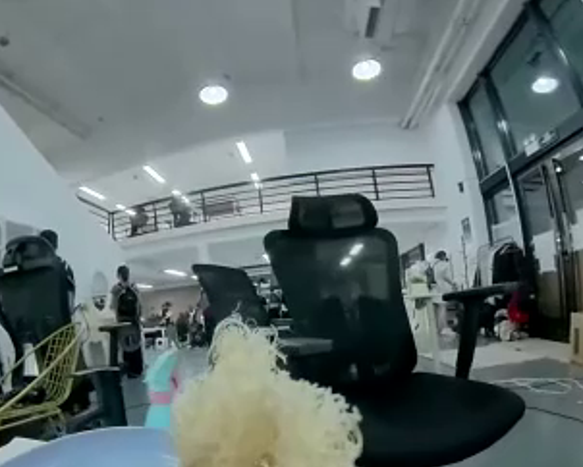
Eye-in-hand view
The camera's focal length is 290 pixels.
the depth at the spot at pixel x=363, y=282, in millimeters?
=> The spot at pixel x=363, y=282 sits about 1025 millimeters away.
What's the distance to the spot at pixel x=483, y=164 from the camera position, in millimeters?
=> Roughly 4815 millimeters.
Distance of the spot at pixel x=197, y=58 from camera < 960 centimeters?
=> yes
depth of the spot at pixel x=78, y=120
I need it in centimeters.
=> It's about 560.0 centimeters away.
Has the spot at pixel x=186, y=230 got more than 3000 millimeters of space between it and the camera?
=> yes
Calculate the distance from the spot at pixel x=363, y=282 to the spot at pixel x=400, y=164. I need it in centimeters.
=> roughly 553.4 centimeters
